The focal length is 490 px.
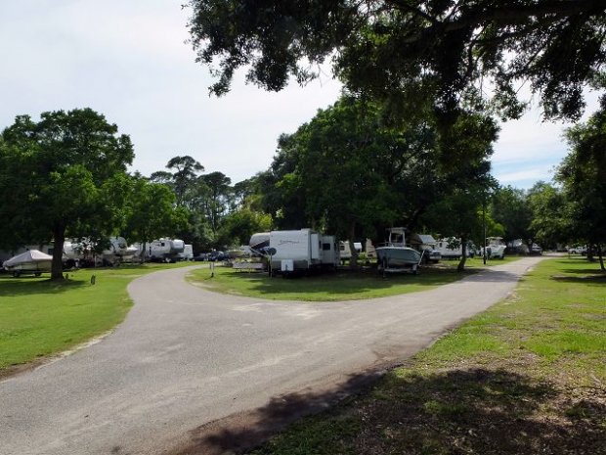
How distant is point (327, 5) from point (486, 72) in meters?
4.27

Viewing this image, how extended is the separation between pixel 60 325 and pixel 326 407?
9.96 metres

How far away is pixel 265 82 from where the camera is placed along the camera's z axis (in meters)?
8.00

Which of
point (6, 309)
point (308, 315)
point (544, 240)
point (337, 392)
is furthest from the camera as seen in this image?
point (544, 240)

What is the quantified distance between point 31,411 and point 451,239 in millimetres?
30328

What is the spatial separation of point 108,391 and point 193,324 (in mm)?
5821

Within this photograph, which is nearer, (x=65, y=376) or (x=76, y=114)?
(x=65, y=376)

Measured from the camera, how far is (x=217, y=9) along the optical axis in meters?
7.03

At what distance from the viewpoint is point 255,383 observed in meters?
6.82

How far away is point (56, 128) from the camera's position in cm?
3378

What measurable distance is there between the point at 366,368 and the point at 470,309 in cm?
740

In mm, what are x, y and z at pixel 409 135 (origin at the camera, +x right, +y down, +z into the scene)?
(7277, -6305, 33906)

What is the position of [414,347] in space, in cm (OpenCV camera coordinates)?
(202, 217, 893)

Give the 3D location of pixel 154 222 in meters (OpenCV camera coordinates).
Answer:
(-16.53, -0.55, 55.16)

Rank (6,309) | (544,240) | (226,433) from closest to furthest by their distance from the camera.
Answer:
(226,433) < (6,309) < (544,240)

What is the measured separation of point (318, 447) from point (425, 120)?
7.66 m

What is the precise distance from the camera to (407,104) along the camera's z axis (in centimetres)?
921

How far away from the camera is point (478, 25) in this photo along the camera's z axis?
770 centimetres

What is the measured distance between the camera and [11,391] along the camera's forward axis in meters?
6.74

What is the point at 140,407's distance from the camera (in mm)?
5844

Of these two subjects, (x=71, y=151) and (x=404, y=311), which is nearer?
(x=404, y=311)

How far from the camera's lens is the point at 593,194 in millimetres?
25797

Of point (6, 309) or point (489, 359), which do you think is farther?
point (6, 309)
